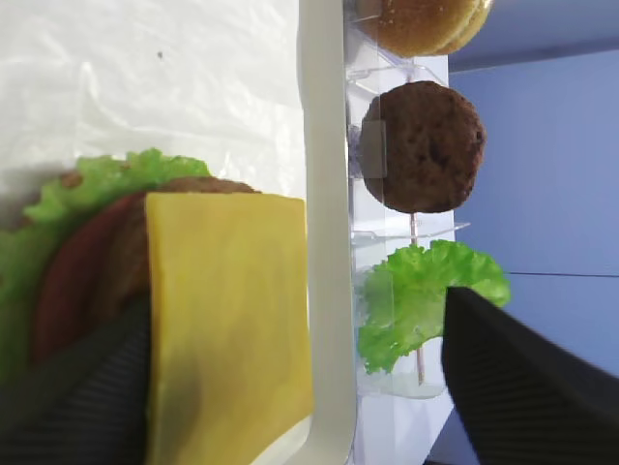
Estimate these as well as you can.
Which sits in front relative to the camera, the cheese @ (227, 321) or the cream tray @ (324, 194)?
Looks like the cheese.
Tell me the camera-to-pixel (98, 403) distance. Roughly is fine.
It's about 8 centimeters away.
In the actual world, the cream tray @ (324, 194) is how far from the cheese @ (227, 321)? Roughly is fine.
The distance is about 15 centimeters.
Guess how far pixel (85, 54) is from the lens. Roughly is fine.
That's 16 centimeters.
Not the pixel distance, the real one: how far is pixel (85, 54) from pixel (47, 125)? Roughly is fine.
3 centimeters
